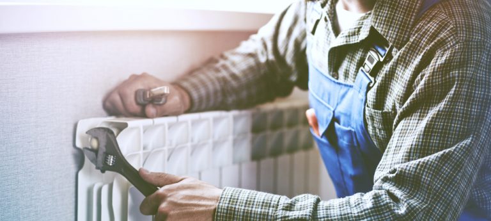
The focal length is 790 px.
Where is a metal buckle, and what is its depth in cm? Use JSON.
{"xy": [374, 61], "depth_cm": 114.1}
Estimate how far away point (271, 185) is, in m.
1.534
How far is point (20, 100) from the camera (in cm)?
112.4
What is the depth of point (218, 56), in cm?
144.2
